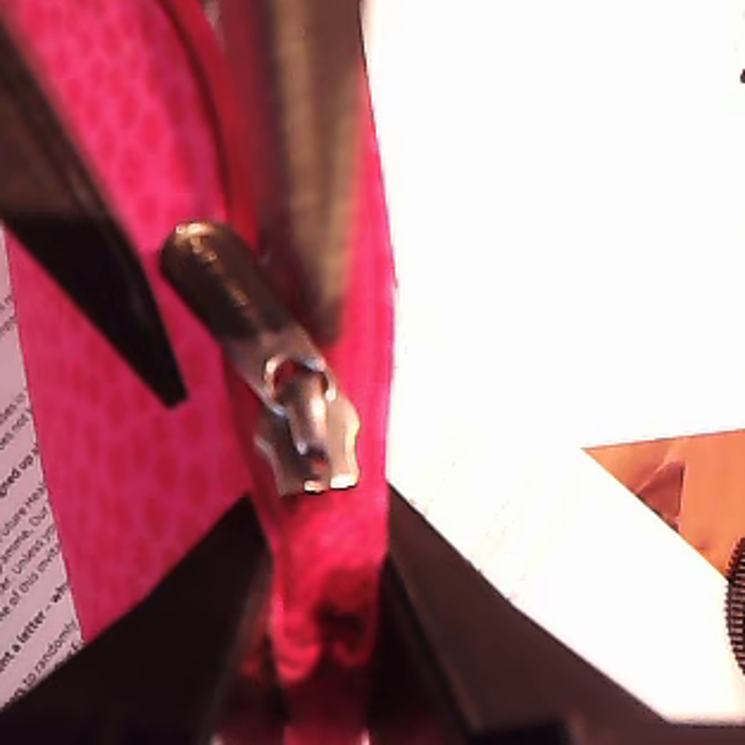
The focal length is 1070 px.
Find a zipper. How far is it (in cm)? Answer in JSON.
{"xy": [224, 282], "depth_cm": 10.9}
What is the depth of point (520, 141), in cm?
37.3
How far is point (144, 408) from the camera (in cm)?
15.1
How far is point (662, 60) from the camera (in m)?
0.401
